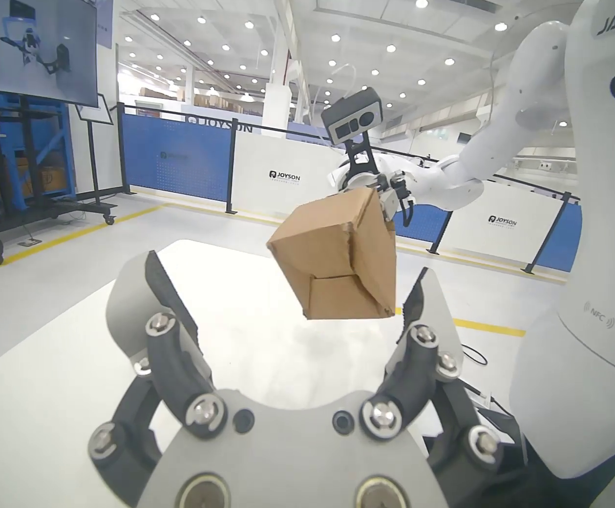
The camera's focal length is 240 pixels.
Operator: I need to know: is the point at (124, 278) over 0.4 feet from the camera?
Robot: No.
Operator: Need the closer of the point at (141, 181) and the point at (392, 36) to the camera.
Robot: The point at (141, 181).
Operator: which one is more distant the point at (75, 126) or the point at (362, 19)
Robot: The point at (362, 19).
Operator: What depth does the camera see the point at (109, 389) at? Use feet. Round it.
Robot: 1 foot.
Operator: what is distance between the point at (124, 278) and the point at (362, 19)
Use feet. Round it.
Robot: 20 feet.
